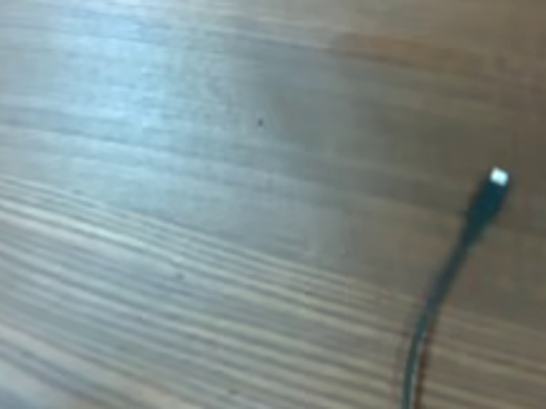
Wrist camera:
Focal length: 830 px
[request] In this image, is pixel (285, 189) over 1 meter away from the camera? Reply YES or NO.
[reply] NO
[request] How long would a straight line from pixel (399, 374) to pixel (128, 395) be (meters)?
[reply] 0.161 meters
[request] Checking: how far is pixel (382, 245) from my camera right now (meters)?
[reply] 0.454 meters
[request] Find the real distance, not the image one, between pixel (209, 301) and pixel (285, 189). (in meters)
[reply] 0.078 meters
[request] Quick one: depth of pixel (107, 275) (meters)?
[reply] 0.502 meters
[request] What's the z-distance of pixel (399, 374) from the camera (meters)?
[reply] 0.441 meters
